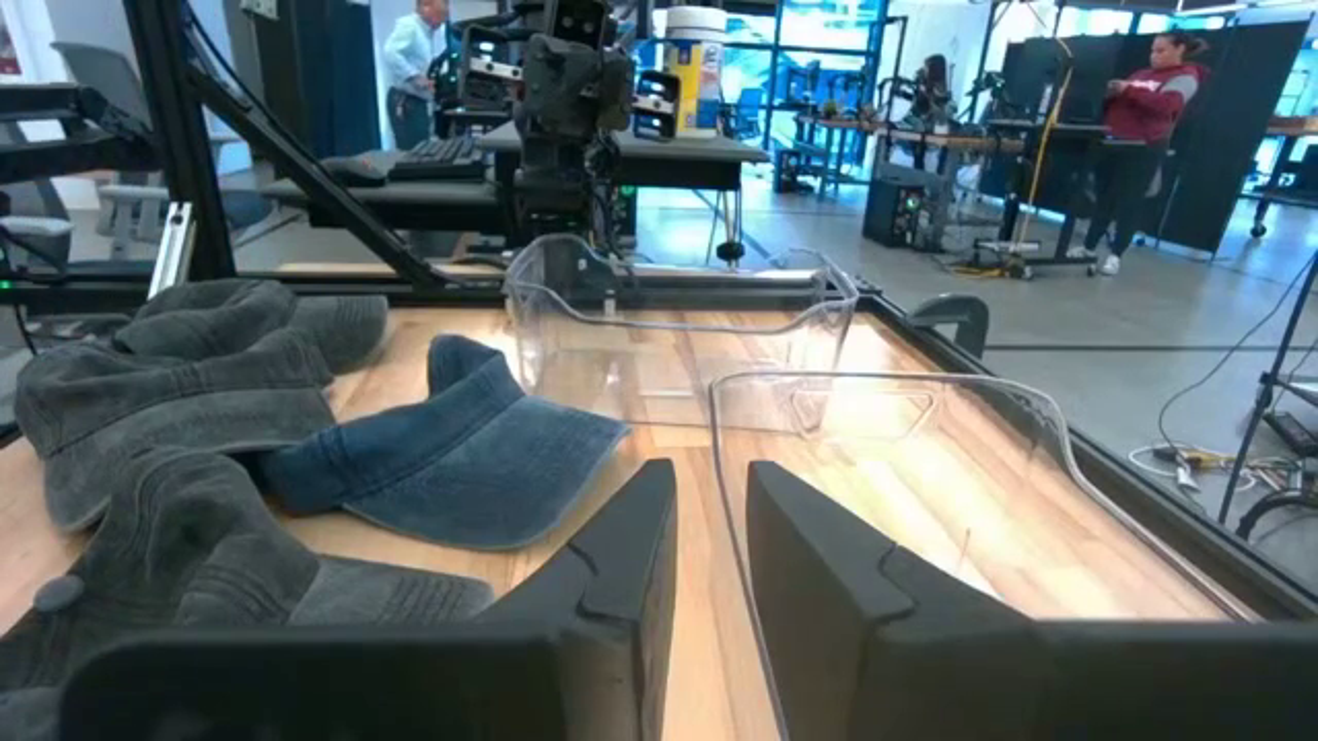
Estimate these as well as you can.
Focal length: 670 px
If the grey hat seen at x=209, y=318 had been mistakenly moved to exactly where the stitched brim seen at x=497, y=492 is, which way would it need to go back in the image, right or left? Left.
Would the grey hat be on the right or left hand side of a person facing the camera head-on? Right.
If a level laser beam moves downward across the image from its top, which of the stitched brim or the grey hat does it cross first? The grey hat.
